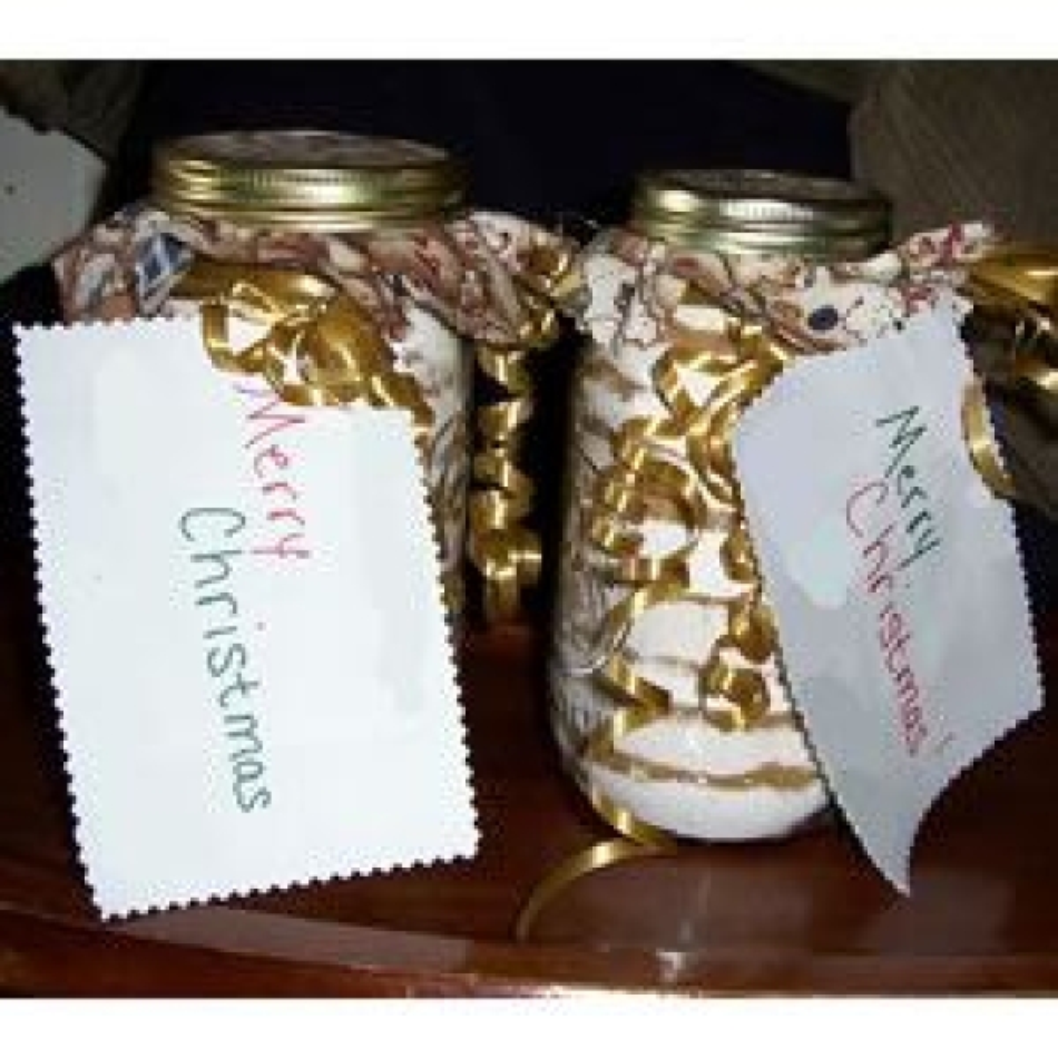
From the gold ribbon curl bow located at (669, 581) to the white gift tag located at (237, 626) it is 115mm.
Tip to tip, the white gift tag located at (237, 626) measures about 149mm.
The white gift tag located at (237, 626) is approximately 102mm in width.
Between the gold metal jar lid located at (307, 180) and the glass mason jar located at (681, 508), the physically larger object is the glass mason jar.
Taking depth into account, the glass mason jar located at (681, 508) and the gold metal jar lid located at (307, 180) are 129mm apart.
